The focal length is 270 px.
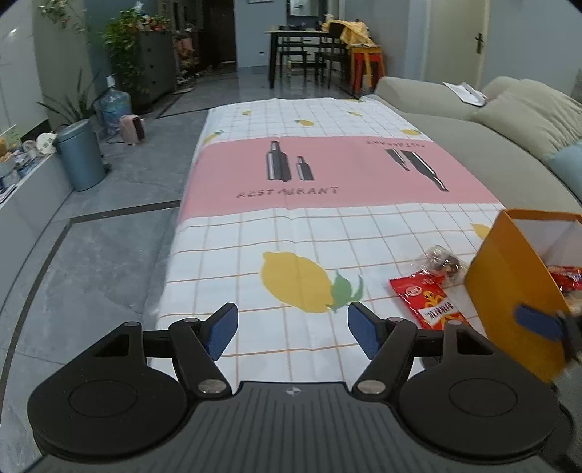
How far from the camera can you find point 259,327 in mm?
259

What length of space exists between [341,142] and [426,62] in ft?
7.588

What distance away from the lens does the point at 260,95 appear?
255.4 cm

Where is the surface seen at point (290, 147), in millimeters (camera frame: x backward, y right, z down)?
(-566, -3, -210)

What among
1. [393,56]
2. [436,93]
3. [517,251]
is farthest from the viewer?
[393,56]

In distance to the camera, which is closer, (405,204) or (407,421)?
(407,421)

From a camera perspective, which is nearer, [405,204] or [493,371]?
[493,371]

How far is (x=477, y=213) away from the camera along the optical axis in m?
0.401

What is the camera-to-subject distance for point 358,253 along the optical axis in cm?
33.3

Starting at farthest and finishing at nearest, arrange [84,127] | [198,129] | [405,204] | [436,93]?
[198,129] > [84,127] > [436,93] > [405,204]

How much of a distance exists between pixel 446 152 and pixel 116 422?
0.745 metres

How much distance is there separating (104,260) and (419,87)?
1457mm

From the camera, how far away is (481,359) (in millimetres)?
61

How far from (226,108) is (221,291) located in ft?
2.504

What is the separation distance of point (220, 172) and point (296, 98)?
2.386 meters

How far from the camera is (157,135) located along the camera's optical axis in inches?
70.52

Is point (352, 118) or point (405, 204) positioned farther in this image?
point (352, 118)

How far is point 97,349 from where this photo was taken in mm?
66

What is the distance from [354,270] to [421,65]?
2640mm

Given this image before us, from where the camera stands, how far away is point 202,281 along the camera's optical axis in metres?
0.303

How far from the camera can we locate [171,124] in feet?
6.474

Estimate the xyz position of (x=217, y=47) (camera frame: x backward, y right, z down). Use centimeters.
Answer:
(-413.5, -145.2, -381.8)

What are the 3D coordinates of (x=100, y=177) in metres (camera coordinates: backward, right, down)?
(-1.333, -1.179, -0.407)
